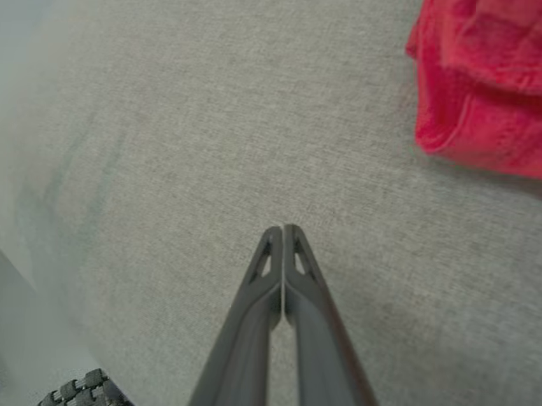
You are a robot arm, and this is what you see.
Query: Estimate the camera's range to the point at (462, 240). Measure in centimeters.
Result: Estimated at 11.4 centimeters.
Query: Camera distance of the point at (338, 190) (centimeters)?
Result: 14.0 centimeters from the camera.
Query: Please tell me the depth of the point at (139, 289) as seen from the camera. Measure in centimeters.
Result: The depth is 18.6 centimeters.
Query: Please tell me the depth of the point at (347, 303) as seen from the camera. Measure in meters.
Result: Close to 0.127 meters.
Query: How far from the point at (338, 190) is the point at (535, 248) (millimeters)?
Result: Somewhere around 73 millimeters.
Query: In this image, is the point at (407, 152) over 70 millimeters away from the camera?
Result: Yes
